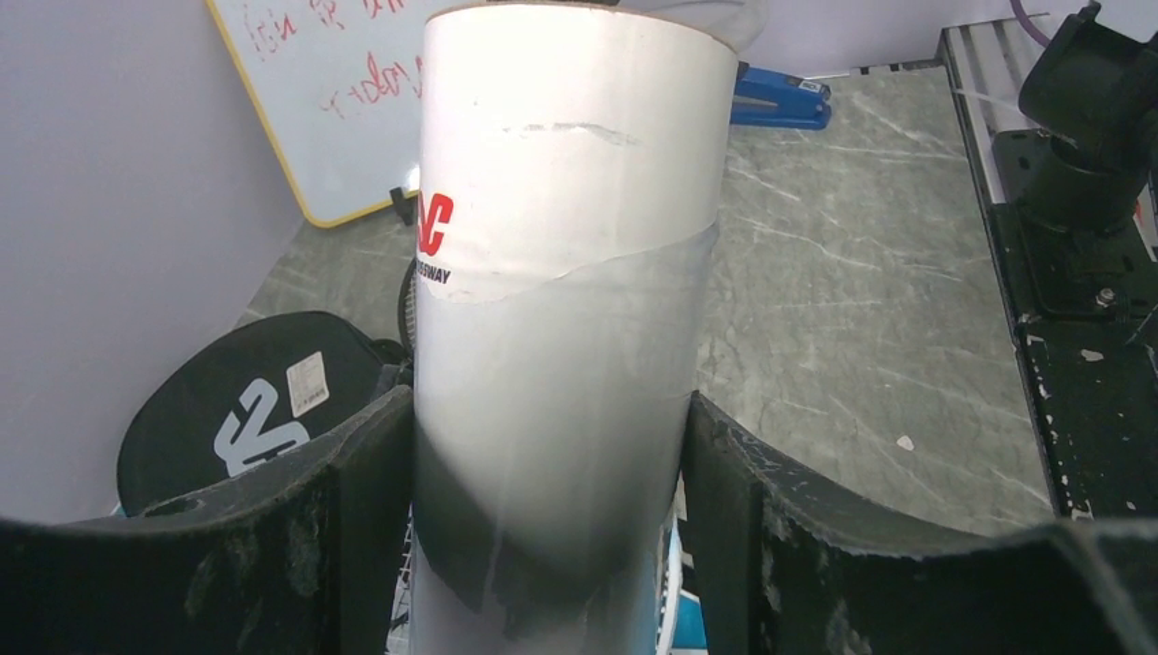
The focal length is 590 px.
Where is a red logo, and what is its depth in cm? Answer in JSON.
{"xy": [432, 217], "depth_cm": 10.7}
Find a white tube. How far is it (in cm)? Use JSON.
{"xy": [576, 137], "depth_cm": 9.4}
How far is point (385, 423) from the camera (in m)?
0.116
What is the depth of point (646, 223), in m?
0.101
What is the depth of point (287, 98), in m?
0.625
